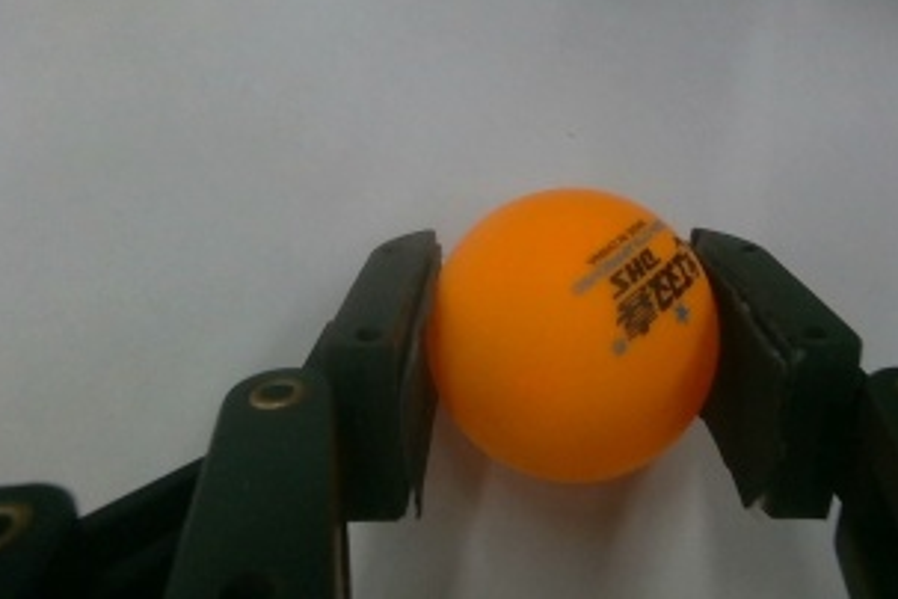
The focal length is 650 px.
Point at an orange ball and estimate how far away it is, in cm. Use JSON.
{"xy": [573, 330], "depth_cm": 6.4}
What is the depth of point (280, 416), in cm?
6.2
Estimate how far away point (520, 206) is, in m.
0.076
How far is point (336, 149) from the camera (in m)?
0.135
